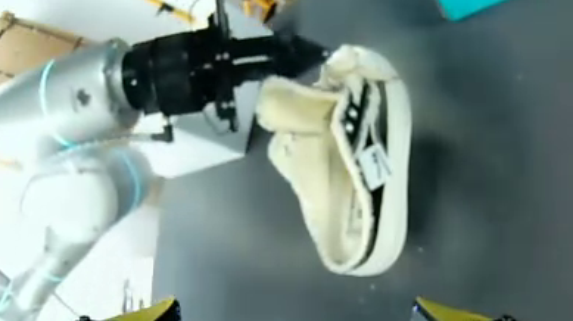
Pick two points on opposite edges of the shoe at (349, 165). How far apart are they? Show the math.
True size ≈ 12.7 cm
Endpoints: (293, 190), (410, 138)
Size in the image = √((410 - 293)² + (190 - 138)²) = 128 px
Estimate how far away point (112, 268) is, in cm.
135.5
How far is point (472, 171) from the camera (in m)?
0.25
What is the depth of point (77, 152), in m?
0.25
